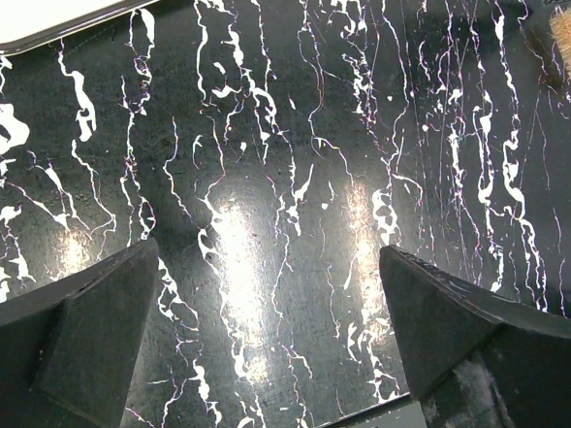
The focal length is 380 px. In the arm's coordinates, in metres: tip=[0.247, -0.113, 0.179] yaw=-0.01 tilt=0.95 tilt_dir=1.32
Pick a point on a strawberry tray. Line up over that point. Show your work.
Strawberry tray: pixel (20, 8)
Spot straight below the gripper: (207, 233)
Offset right in the picture ≈ -0.138 m
Offset up in the picture ≈ 0.160 m
Picture right, in the arm's axes = (cos(yaw), sin(yaw)) = (cos(-0.01), sin(-0.01)) = (1.000, -0.010)
Picture up, in the arm's axes = (-sin(yaw), cos(yaw)) = (0.010, 1.000)
Move = offset right × picture right + offset up × picture up = -0.138 × (1.000, -0.010) + 0.160 × (0.010, 1.000) = (-0.136, 0.161) m
Target = tip + move = (0.247, -0.113) + (-0.136, 0.161) = (0.111, 0.048) m
Length of the move = √((-0.136)² + 0.161²) = 0.211 m
Lined up before the move (within 0.02 m)? 0.211 ≥ 0.02, so no
